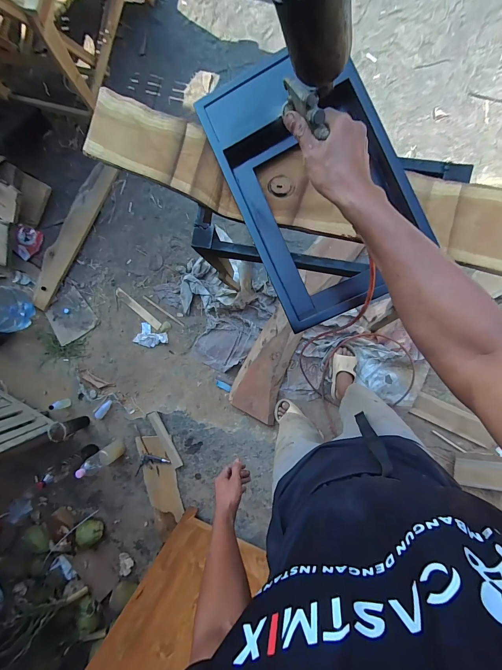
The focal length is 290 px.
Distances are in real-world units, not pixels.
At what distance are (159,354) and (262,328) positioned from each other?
53.6 centimetres

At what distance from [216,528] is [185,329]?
101.4 centimetres

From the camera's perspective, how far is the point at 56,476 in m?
1.18

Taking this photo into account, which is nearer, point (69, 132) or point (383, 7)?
point (383, 7)

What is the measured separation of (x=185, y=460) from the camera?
4.444 ft

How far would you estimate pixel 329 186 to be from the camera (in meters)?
0.37

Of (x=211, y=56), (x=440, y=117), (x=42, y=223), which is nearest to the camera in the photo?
(x=440, y=117)

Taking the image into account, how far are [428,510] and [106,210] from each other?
1.71 metres

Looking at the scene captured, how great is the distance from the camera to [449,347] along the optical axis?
1.060 ft

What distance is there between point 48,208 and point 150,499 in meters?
1.55

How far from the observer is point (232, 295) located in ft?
4.54

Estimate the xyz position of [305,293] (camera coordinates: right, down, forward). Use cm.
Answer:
(11.3, -8.7, 60.5)

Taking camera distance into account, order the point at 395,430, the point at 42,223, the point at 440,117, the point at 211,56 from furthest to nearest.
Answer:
the point at 42,223
the point at 211,56
the point at 440,117
the point at 395,430

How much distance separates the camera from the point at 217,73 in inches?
55.44

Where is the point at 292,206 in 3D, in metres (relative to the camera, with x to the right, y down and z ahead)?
(0.088, -0.272, 0.616)

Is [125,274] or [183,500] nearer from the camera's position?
[183,500]

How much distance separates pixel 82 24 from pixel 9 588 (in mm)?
2855

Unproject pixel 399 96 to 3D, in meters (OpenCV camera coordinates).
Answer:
(0.644, -1.031, 1.257)

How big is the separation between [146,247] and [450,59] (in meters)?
1.56

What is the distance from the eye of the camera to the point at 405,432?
1.975ft

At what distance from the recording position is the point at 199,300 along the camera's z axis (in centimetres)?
144.3

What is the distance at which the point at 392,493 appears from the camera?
1.053 ft

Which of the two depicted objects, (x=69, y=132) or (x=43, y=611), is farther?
(x=69, y=132)
